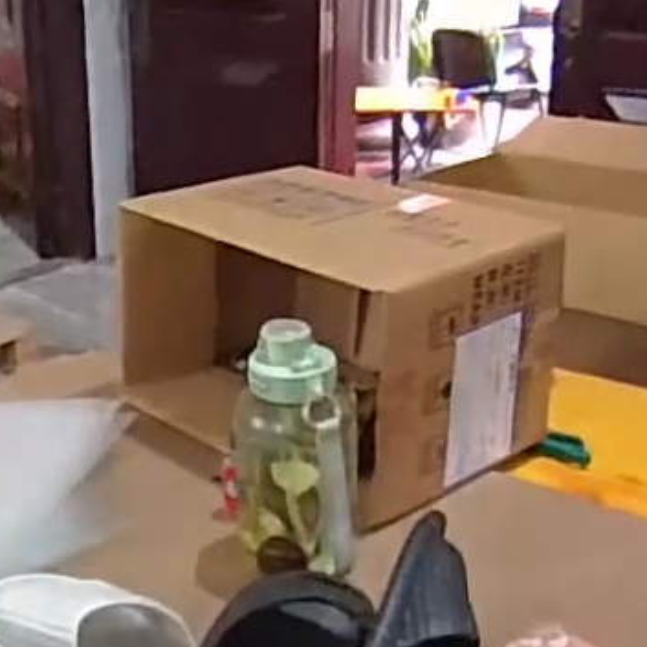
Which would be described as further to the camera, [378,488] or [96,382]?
[96,382]

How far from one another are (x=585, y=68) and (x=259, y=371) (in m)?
1.878

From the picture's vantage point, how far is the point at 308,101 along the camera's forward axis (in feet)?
9.586

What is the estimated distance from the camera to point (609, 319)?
195.5cm

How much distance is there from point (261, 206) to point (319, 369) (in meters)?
0.291

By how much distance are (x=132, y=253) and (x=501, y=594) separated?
1.609 ft

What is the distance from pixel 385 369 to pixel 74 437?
33.6 cm

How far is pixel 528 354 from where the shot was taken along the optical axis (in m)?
1.066

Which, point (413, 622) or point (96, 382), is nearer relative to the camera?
point (413, 622)

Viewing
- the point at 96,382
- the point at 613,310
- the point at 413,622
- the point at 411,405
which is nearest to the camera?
the point at 413,622

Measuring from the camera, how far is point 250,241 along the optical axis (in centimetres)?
103.2

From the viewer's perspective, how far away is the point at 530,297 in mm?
1044

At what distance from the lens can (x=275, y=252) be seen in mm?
1016

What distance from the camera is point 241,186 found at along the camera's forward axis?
118.2cm

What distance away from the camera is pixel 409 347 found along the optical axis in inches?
36.99

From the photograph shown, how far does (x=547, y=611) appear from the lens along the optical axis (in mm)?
939

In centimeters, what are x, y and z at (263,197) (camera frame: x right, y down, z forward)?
(-6.3, -13.2, 113.8)

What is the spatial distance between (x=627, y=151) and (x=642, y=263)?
431mm

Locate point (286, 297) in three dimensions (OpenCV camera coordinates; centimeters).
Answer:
(-4.4, -3.1, 131.2)

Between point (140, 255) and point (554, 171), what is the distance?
4.708ft

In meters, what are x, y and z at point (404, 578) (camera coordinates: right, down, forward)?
(0.055, 0.174, 0.762)

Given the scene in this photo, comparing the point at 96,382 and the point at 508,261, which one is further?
the point at 96,382

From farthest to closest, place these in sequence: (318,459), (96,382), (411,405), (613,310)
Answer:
(613,310) → (96,382) → (411,405) → (318,459)
